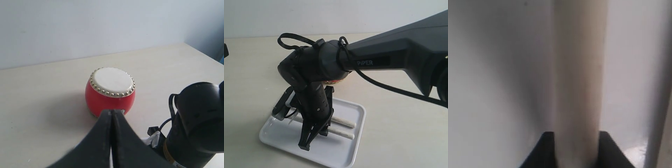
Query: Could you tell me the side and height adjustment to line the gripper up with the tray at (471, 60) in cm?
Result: 3.9 cm left, 3.9 cm up
